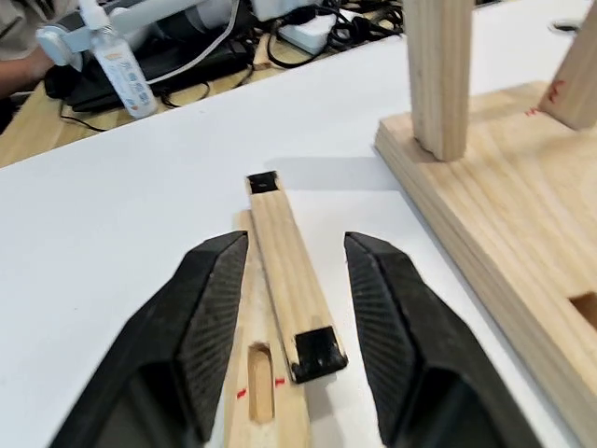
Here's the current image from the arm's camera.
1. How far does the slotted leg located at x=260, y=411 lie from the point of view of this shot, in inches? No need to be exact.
5 inches.
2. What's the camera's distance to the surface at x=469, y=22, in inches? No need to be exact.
5 inches.
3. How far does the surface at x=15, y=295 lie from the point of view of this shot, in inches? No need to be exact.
8 inches.
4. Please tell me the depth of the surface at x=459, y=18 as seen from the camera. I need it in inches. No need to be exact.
5 inches.
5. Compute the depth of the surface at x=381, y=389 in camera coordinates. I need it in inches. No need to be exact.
3 inches.
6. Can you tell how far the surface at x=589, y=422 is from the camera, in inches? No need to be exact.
4 inches.
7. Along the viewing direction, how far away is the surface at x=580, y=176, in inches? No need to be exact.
6 inches.
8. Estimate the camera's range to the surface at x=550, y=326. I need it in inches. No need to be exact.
5 inches.
